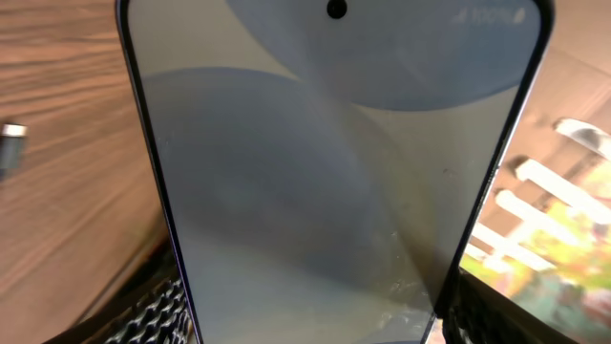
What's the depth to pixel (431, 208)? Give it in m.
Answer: 0.070
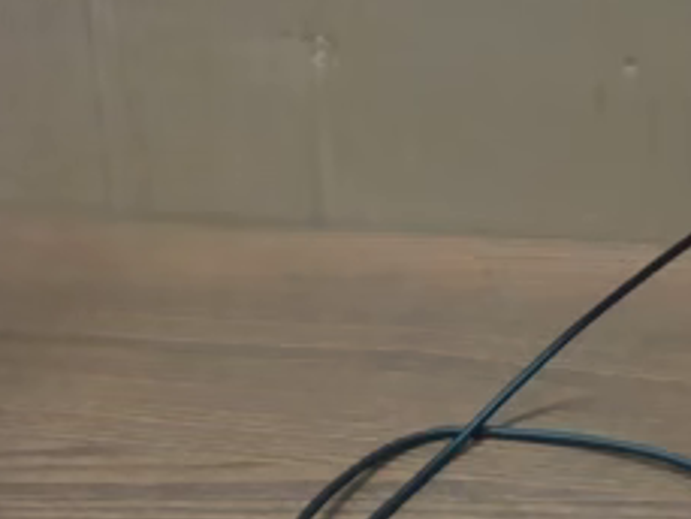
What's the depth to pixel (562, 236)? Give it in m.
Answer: 0.621
